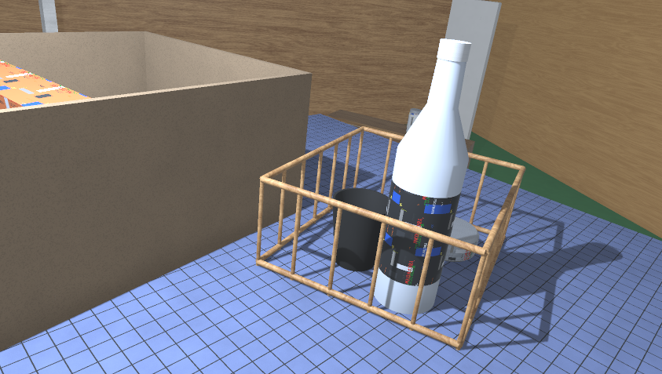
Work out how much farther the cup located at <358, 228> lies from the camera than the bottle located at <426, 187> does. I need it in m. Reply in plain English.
With the bottle located at <426, 187> set to zero depth, the cup located at <358, 228> sits at 0.096 metres.
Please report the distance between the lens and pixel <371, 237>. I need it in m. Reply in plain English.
From the viewpoint of this photo, pixel <371, 237> is 0.581 metres away.
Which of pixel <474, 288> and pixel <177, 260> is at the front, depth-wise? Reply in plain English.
For pixel <474, 288> versus pixel <177, 260>, closer to the camera is pixel <474, 288>.
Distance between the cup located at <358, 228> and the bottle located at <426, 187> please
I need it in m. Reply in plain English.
A straight line from the cup located at <358, 228> to the bottle located at <426, 187> would be 0.126 metres long.
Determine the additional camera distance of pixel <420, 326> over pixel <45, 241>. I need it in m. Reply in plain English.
Pixel <420, 326> is farther from the camera than pixel <45, 241> by 0.080 metres.
